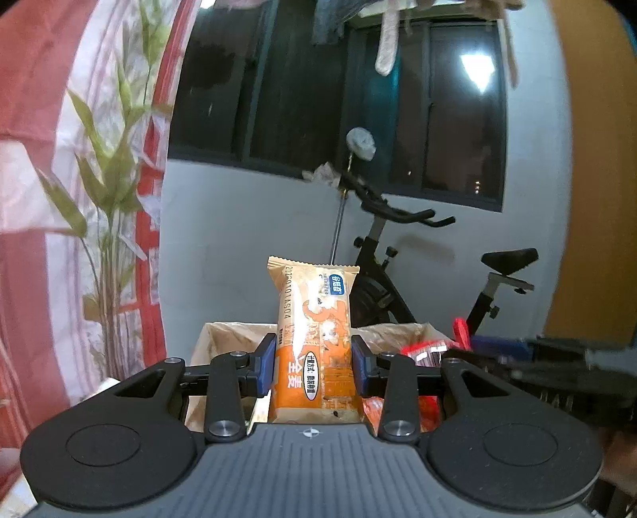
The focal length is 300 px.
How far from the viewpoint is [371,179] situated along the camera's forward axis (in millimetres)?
1738

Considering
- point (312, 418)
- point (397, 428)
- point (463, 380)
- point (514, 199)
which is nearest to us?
point (397, 428)

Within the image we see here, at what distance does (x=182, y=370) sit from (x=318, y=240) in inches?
61.66

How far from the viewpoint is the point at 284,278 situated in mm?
164

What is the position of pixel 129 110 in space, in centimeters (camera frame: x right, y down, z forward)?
(-36.5, -32.0, 45.1)

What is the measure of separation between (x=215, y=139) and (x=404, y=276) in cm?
115.8

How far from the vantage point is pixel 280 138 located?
1.458m

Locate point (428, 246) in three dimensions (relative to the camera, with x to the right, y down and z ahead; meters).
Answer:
(0.592, -0.119, 1.418)

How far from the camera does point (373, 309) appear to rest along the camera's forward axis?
130.5 cm

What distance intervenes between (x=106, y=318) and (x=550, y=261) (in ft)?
5.095

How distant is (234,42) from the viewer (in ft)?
3.586

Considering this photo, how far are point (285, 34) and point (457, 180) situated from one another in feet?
4.135

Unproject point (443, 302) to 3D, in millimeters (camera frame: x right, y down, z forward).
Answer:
(655, 160, 1374)

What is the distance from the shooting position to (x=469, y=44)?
1193 millimetres

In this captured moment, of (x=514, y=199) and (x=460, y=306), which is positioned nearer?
(x=514, y=199)

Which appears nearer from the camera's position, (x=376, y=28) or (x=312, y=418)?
(x=312, y=418)

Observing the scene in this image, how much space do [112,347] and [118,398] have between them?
61.0 centimetres

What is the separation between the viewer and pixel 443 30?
4.203ft

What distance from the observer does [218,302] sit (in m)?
1.209

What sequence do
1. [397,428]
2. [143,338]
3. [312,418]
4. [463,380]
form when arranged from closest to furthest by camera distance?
[397,428]
[463,380]
[312,418]
[143,338]

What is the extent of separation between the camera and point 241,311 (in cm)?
131.7

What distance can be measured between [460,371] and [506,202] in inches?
55.24

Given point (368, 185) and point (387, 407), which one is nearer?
point (387, 407)
